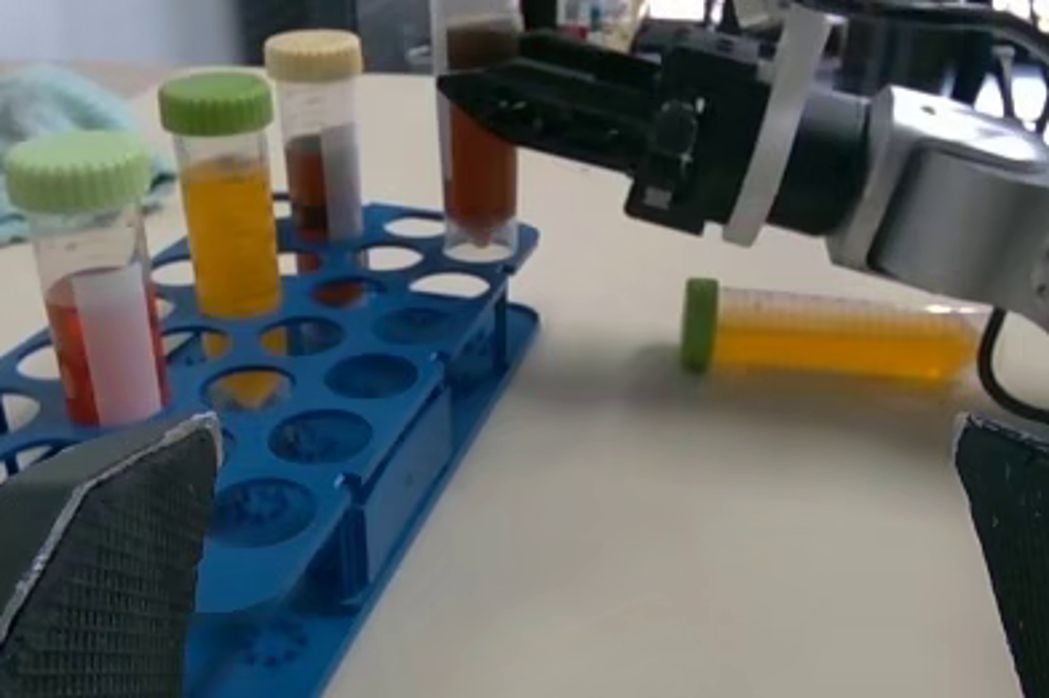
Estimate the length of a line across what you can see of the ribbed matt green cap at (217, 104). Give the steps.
Real span ≈ 3.3 cm
Edges: (159, 104), (271, 104)
Span in the image = 271 - 159 = 112 px
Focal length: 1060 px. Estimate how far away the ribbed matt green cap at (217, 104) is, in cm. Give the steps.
Depth = focal length * real span / span in the image = 1060 * 3.3 / 112 = 31.2 cm
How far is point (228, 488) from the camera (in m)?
0.260
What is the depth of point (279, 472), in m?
0.264
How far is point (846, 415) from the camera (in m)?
0.373
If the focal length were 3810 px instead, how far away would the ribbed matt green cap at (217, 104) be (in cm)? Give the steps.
Depth = focal length * real span / span in the image = 3810 * 3.3 / 112 = 112.3 cm
